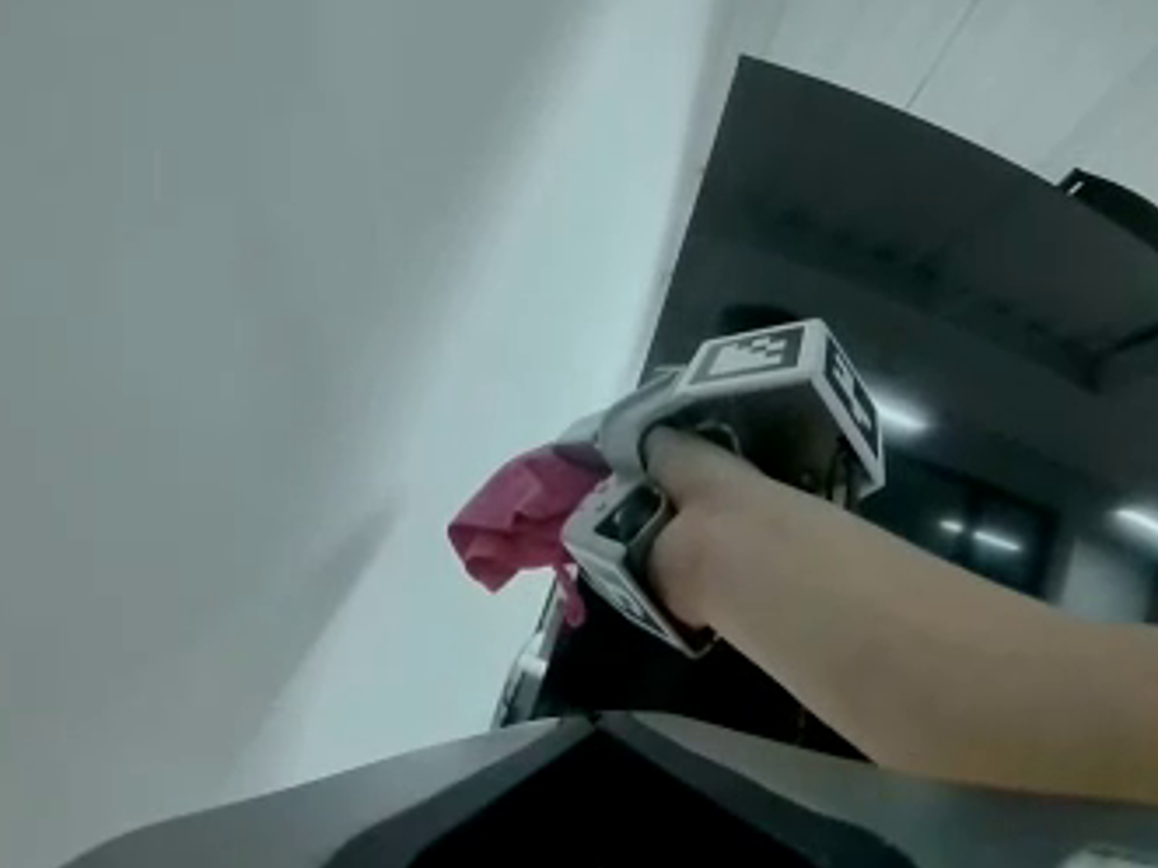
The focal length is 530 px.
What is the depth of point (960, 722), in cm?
12.1
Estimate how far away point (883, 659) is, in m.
0.141
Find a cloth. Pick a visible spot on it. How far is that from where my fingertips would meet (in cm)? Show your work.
Where the fingertips would meet: at (619, 673), depth ≈ 11.0 cm
Cloth: at (505, 530), depth ≈ 30.8 cm
Forward = object depth − fingertip depth = 30.8 − 11.0 = 19.8 cm
Right of the fingertips ≈ -5.4 cm
Down from the fingertips ≈ 0.6 cm
Total distance = √(forward² + right² + down²) = √(19.8² + (-5.4)² + 0.6²) = 20.5 cm
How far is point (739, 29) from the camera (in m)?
1.480
